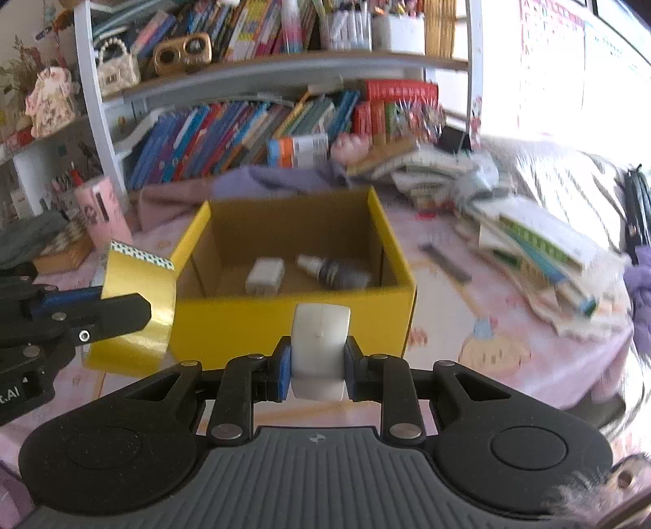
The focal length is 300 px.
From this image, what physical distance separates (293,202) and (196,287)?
17.5 cm

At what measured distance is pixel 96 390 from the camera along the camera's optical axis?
29.4 cm

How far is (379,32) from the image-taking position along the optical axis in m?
0.526

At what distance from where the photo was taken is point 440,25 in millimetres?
545

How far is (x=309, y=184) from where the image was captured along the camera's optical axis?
0.693 m

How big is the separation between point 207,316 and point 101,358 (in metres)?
0.128

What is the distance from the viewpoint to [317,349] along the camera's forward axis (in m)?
0.131

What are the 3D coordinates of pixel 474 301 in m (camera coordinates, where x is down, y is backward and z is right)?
(0.042, -0.387, 0.225)

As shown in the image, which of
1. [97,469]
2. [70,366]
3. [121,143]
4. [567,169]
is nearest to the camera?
[97,469]

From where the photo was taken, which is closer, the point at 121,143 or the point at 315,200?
the point at 315,200

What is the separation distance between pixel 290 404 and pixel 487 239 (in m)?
0.387

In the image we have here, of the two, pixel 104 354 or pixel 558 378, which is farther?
pixel 558 378

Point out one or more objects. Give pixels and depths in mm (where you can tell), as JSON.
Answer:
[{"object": "small bottle", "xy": [334, 273], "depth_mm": 406}, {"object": "yellow box", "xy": [293, 318]}, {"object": "white block", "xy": [265, 277], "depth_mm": 414}]

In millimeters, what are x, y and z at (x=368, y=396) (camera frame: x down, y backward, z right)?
(42, -95, 18)

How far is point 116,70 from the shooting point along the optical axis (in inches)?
19.03

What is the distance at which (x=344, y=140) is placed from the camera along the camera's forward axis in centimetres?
68.7

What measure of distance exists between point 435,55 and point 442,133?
21.2cm

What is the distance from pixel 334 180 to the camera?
2.275ft
